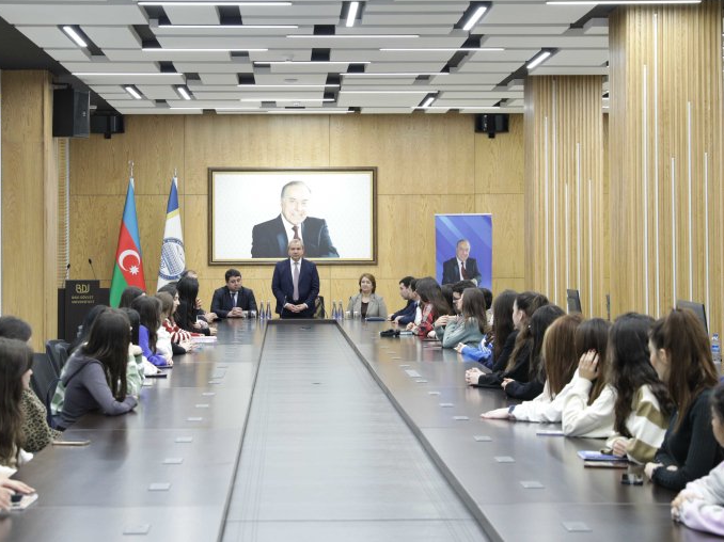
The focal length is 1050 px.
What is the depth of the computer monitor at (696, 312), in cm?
747.7
